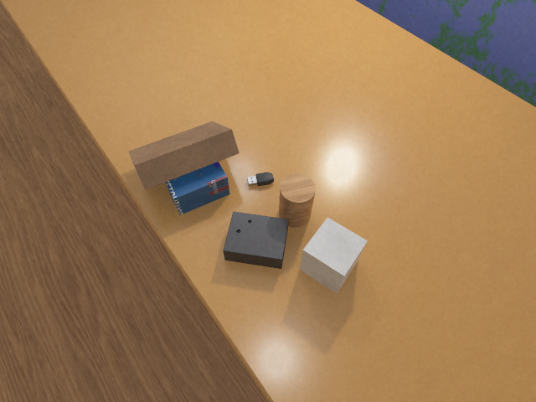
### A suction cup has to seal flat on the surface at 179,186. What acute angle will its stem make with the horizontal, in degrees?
About 90 deg.

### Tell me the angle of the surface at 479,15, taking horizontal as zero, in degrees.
About 90 deg.

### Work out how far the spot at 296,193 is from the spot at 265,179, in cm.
About 8 cm.

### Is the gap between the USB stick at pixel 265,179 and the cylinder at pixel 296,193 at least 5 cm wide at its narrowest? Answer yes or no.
No.

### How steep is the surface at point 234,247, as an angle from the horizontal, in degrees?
About 1 deg.

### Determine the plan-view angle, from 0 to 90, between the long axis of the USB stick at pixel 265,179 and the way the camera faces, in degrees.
About 78 deg.

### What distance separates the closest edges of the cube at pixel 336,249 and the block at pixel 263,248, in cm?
About 2 cm.

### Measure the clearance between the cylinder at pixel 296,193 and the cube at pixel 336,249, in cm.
About 3 cm.

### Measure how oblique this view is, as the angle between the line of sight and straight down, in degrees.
About 34 deg.

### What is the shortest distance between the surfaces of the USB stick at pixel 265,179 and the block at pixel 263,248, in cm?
About 6 cm.

